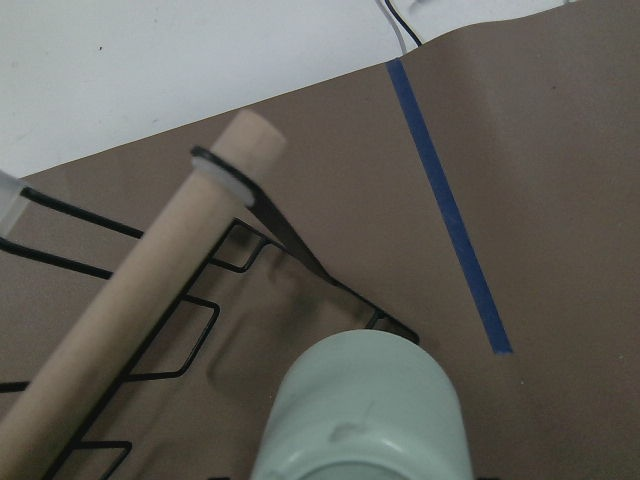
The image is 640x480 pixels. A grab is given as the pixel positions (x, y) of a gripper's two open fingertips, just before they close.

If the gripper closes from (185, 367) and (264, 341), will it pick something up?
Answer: No

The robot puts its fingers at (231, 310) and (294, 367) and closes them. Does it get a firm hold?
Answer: No

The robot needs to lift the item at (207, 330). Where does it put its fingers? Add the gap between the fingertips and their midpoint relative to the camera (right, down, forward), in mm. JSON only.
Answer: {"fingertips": [[183, 286], [241, 343]], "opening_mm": 49, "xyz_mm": [-64, 42, 274]}

